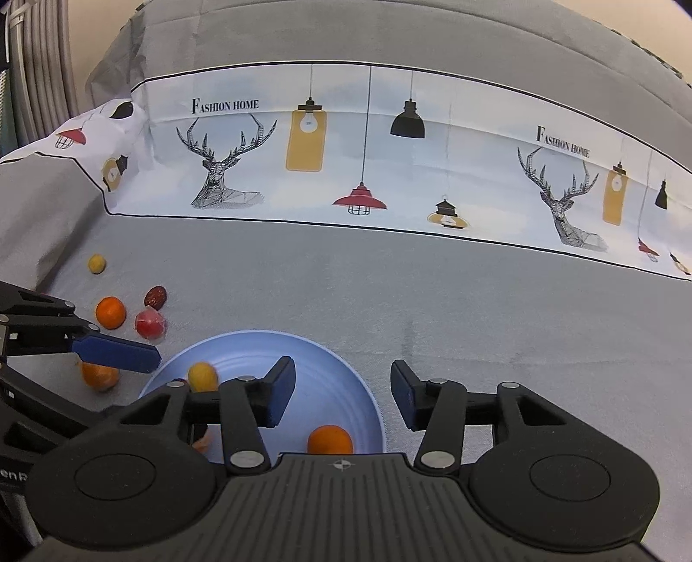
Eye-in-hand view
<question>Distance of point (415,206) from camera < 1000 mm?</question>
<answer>Yes.</answer>
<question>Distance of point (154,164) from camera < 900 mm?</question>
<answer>Yes.</answer>
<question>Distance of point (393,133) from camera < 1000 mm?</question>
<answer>Yes.</answer>
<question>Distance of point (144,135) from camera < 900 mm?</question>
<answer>Yes.</answer>
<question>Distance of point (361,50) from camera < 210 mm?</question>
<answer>No.</answer>
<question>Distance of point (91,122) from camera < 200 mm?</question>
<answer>No.</answer>
